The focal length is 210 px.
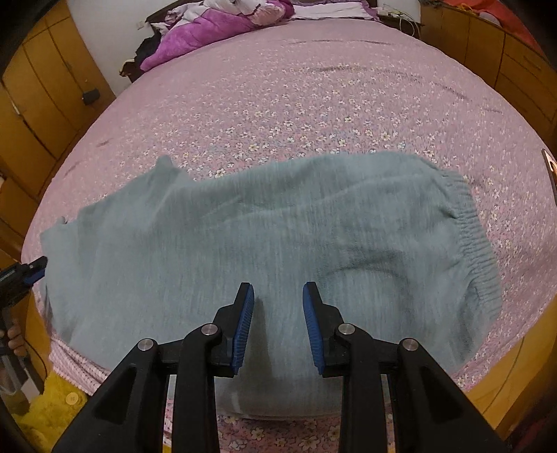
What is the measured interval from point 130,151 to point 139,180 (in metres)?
0.148

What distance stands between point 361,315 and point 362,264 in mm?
32

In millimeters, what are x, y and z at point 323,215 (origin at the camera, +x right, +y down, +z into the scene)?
(30, -12, 142)

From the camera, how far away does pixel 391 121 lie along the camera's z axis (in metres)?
0.189

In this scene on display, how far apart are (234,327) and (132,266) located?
0.147 metres

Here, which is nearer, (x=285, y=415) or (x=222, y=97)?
(x=285, y=415)

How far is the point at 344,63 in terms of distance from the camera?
11.55 inches

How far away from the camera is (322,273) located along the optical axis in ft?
0.423

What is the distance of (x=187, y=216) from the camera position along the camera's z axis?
0.167 metres

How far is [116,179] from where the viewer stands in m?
0.254

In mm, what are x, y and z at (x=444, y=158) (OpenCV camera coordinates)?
(161, -73, 154)

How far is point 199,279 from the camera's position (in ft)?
0.476

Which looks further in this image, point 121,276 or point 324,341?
point 121,276

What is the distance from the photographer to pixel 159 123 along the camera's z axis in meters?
0.304

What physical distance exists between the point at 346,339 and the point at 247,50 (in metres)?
0.726

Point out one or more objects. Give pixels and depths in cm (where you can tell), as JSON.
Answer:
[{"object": "purple quilt", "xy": [202, 35]}, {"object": "grey-blue pants", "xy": [272, 237], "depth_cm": 14.4}, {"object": "pink floral bedspread", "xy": [296, 105], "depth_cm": 23.2}]

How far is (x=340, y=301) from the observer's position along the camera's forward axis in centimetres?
11.9

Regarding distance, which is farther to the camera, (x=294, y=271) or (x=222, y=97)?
(x=222, y=97)
